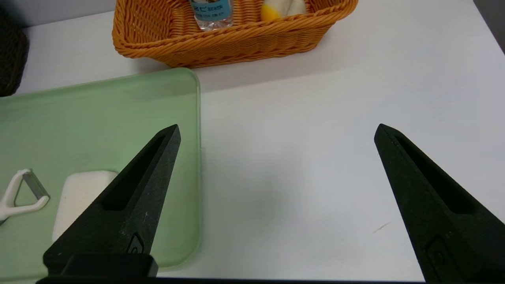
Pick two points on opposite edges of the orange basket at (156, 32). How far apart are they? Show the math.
True size ≈ 26.4 cm
Edges: (112, 33), (324, 33)
Size in pixels = 324 − 112 = 212 px
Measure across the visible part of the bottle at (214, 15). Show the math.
True size ≈ 5.5 cm
Edges: (194, 15), (232, 15)
Size in pixels = 232 − 194 = 38 px
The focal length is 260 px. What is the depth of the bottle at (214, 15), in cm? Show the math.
Depth = focal length × true size ÷ size in pixels = 260 × 5.5 ÷ 38 = 37.6 cm
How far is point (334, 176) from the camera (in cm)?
30.0
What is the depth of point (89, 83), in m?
0.393
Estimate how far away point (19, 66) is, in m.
0.428
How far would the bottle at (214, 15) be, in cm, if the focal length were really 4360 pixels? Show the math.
Depth = focal length × true size ÷ size in pixels = 4360 × 5.5 ÷ 38 = 631.1 cm
